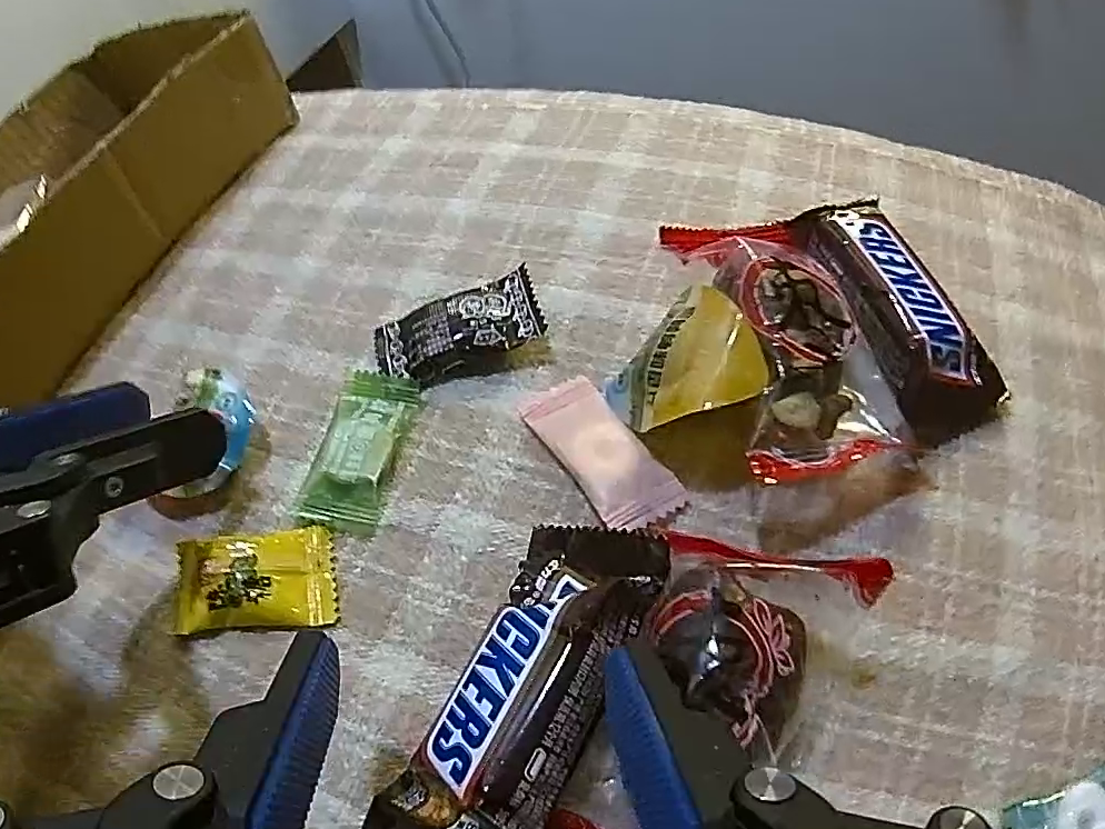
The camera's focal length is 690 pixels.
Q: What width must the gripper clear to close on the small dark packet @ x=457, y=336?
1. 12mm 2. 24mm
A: 2
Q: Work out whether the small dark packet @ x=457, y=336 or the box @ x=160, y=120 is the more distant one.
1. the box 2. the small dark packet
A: 1
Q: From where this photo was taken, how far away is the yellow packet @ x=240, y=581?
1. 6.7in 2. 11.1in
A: 1
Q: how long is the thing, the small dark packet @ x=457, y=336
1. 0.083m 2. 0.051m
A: 2
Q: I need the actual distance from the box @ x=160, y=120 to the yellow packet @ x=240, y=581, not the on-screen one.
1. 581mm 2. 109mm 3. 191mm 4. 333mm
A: 3
